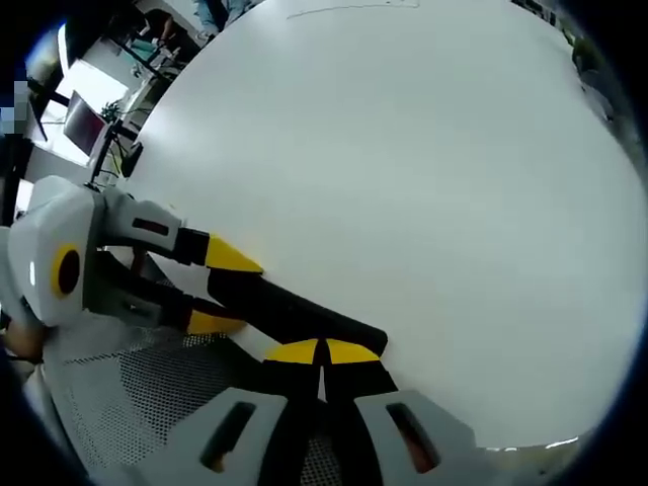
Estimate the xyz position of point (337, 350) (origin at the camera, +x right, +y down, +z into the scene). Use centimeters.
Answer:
(0.7, 5.0, 9.0)

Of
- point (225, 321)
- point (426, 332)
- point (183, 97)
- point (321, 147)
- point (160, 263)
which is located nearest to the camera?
point (426, 332)

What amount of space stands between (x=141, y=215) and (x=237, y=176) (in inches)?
4.48

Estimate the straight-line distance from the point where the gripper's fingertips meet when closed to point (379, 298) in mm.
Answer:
33

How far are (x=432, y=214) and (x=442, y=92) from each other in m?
0.126

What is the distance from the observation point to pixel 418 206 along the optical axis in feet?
0.439

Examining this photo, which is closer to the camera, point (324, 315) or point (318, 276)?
point (324, 315)

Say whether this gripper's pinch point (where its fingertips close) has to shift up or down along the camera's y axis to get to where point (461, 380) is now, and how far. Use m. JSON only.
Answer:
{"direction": "down", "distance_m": 0.039}

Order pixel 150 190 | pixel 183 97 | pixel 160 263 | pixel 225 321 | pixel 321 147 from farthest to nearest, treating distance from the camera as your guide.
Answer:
pixel 183 97 > pixel 150 190 > pixel 160 263 > pixel 321 147 > pixel 225 321

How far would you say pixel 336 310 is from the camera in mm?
141

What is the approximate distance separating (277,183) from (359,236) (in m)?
0.085

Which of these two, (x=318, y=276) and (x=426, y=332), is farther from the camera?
(x=318, y=276)

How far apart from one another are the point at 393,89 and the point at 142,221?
9.01 inches

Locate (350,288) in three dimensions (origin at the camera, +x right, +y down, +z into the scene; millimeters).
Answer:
(19, 30, 140)

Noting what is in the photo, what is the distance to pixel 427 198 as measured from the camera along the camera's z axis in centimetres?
13.2

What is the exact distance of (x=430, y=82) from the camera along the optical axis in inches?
5.60

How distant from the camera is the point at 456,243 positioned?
4.76 inches

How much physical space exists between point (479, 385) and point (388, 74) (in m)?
0.283

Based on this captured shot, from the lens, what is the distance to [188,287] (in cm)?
19.0

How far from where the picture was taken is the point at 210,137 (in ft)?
0.765

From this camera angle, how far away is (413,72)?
15.0 cm

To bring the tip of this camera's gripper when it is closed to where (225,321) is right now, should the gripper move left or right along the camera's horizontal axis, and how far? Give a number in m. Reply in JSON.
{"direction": "left", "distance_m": 0.084}

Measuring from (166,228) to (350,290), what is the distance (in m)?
0.128

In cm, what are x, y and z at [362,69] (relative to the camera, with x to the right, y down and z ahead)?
(4.3, -18.7, 17.0)

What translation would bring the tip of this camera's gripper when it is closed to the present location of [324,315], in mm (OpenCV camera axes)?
(-10, -10, 1)

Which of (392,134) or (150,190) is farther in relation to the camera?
(150,190)

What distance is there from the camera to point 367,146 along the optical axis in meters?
0.154
